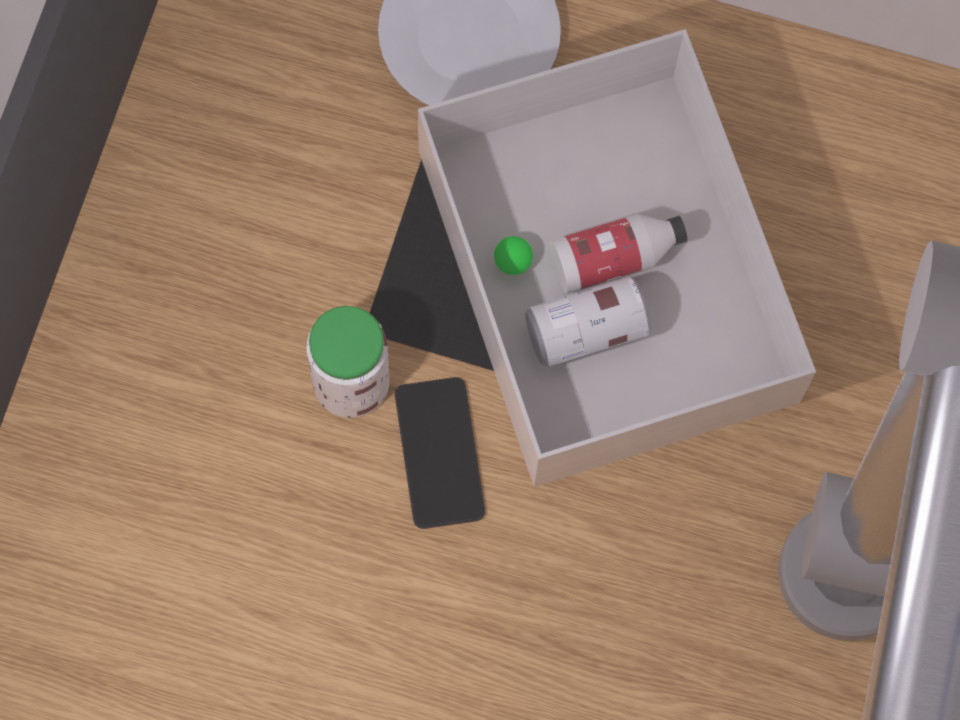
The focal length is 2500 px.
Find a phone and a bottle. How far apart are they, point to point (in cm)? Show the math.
Phone: pixel (439, 453), depth: about 264.6 cm
Bottle: pixel (613, 250), depth: about 265.8 cm
Gap in the image plane: about 28.4 cm
Depth gap = 265.8 - 264.6 = 1.2 cm
Straight-line distance = sqrt(gap in the image plane^2 + depth gap^2) = sqrt(28.4^2 + 1.2^2) = 28.4 cm
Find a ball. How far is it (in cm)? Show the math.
Position in the image: (513, 255)
Edges: (494, 255), (532, 255)
Size in the image = 532 - 494 = 38 px
True size: about 4.1 cm
Distance = focal length * true size / size in the image = 2500 * 4.1 / 38 = 269.7 cm
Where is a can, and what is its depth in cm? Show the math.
Position in the image: (588, 321)
Edges: (531, 339), (646, 303)
Size in the image = sqrt((646 - 531)^2 + (339 - 303)^2) = 121 px
True size: about 12.7 cm
Distance = focal length * true size / size in the image = 2500 * 12.7 / 121 = 262.4 cm
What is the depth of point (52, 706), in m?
2.57
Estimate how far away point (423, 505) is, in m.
2.63
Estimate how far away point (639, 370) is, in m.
2.68
